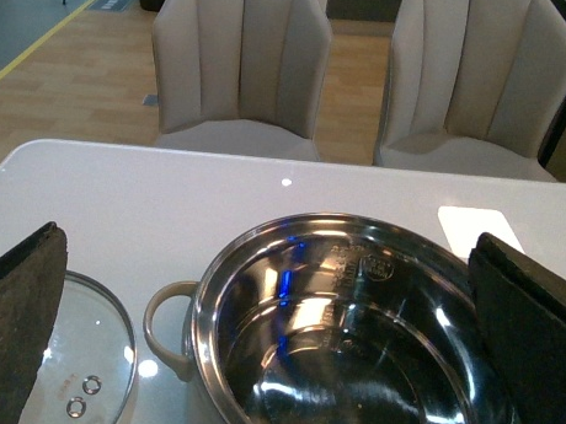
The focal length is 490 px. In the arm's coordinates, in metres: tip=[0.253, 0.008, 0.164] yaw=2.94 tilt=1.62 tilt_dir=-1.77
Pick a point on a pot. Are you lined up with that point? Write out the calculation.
Pot: pixel (357, 331)
Spot straight below the gripper: below the picture
Offset right in the picture: about 0.126 m
Offset up in the picture: about 0.241 m
Picture right, in the arm's axes = (cos(yaw), sin(yaw)) = (cos(2.94), sin(2.94)) = (-0.980, 0.200)
Picture up, in the arm's axes = (-sin(yaw), cos(yaw)) = (-0.200, -0.980)
Move = offset right * picture right + offset up * picture up = 0.126 * (-0.980, 0.200) + 0.241 * (-0.200, -0.980) = (-0.172, -0.211) m
New position = tip + move = (0.253, 0.008) + (-0.172, -0.211) = (0.081, -0.203) m
Distance to move = sqrt((-0.172)^2 + (-0.211)^2) = 0.272 m
Lined up (within 0.02 m)? 0.272 >= 0.02, so no
